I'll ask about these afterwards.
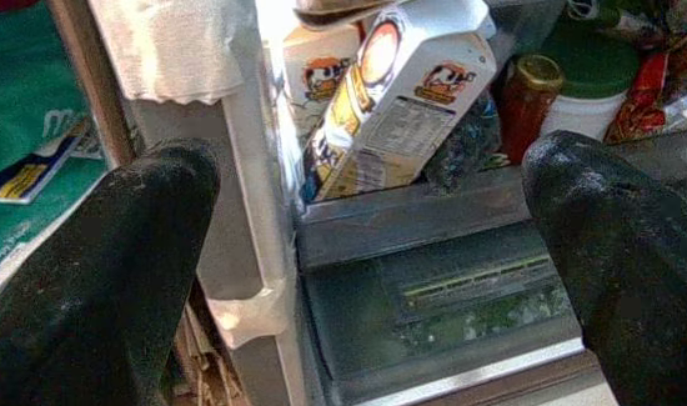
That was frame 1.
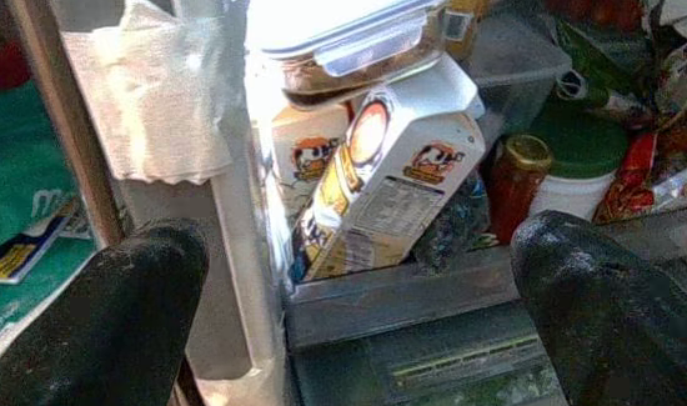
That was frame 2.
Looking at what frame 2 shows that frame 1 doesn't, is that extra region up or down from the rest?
up
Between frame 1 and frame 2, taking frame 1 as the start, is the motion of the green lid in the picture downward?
yes
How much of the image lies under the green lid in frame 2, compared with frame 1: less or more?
less
